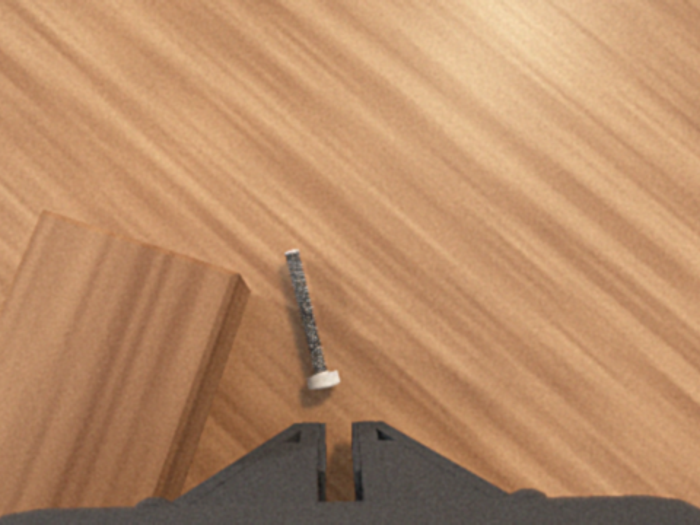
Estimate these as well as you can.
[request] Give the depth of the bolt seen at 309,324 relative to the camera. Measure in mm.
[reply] Depth: 108 millimeters.
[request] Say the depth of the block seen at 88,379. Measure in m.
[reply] The depth is 0.085 meters.
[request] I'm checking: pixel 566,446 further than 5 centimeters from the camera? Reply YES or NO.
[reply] YES
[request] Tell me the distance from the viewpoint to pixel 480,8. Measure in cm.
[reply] Estimated at 12.7 centimeters.
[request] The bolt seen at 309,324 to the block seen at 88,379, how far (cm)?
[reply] About 3.9 centimeters.
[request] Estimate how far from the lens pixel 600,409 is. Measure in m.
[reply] Somewhere near 0.113 meters.
